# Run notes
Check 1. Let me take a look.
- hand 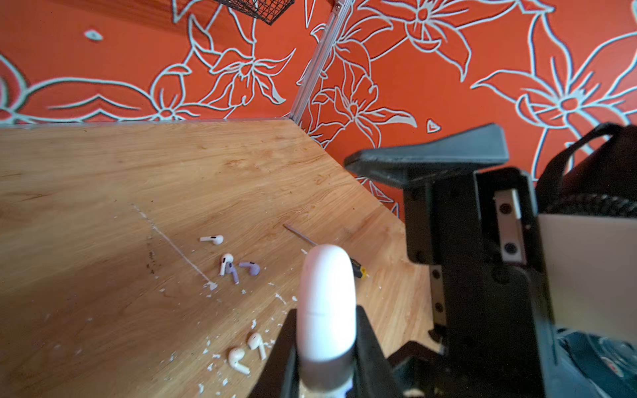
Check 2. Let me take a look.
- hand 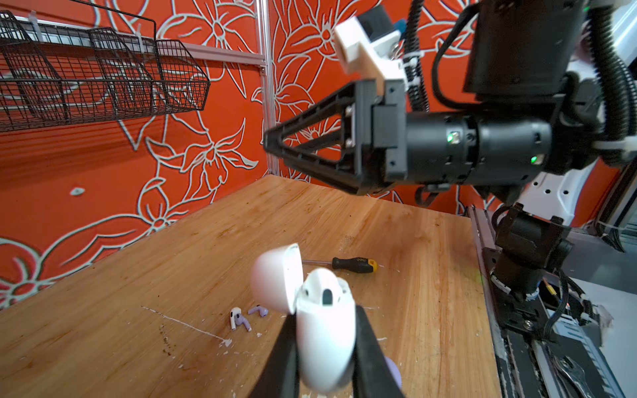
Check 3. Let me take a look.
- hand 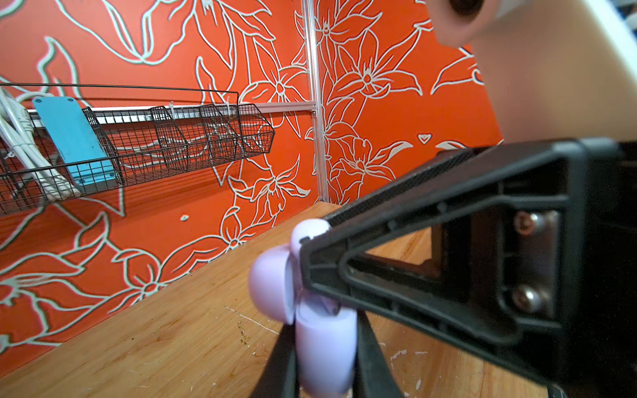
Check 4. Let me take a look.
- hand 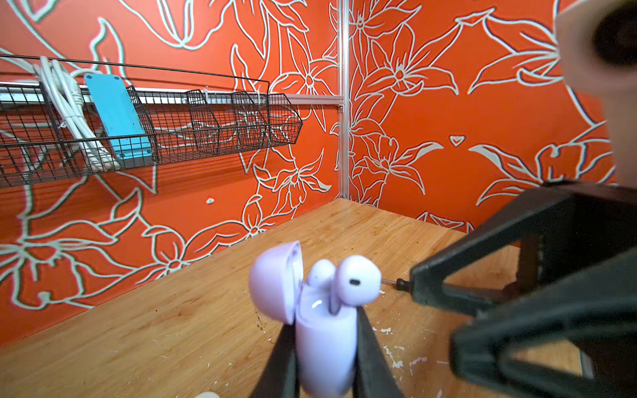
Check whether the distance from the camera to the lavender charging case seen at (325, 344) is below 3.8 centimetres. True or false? false
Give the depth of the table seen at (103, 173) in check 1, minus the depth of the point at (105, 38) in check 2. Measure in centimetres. -5.8
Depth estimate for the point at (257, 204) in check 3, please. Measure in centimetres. 80.3
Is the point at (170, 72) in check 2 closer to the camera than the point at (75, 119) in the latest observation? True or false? false
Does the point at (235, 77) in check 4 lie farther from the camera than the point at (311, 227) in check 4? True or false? false
